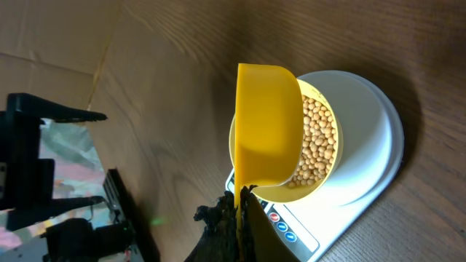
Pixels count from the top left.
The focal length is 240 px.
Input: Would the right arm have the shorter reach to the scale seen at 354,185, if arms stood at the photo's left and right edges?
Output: Yes
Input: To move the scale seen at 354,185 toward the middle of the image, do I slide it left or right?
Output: Left
